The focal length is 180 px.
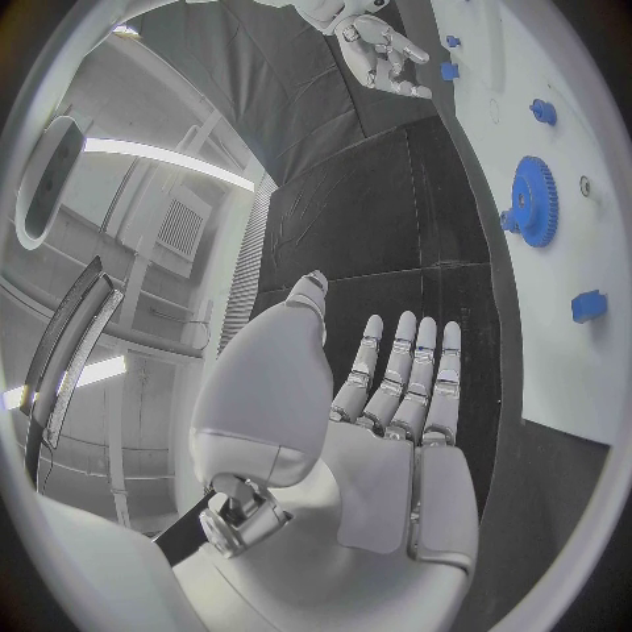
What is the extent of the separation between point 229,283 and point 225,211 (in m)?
1.204

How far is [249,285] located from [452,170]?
4.858ft

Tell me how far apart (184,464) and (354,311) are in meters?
2.393

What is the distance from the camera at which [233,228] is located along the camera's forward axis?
1.951m

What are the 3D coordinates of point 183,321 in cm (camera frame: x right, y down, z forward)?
(-183.6, 6.1, 203.6)

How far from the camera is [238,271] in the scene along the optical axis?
1.604 metres

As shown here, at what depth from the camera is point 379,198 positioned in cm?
76.2

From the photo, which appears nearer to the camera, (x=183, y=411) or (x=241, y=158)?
(x=183, y=411)

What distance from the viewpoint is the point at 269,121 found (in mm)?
901

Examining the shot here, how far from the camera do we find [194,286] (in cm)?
211.2

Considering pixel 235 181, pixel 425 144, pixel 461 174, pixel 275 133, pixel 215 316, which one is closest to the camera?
pixel 461 174

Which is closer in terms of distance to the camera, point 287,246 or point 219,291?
point 287,246

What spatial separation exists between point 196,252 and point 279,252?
165.6 centimetres

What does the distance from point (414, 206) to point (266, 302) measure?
3.263ft

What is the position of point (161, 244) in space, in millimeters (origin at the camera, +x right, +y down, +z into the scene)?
(-1813, -668, 1535)

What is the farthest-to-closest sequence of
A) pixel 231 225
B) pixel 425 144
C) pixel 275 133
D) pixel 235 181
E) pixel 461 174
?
pixel 231 225
pixel 235 181
pixel 275 133
pixel 425 144
pixel 461 174

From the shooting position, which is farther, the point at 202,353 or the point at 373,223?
the point at 202,353

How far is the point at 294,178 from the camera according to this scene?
1245 mm

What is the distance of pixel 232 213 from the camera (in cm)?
208.7

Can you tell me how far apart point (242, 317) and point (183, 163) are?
3.958 feet

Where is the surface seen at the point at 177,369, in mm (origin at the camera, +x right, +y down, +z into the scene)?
(-1966, 593, 1992)

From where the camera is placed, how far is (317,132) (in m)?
0.945

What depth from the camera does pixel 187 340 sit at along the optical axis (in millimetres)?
1983
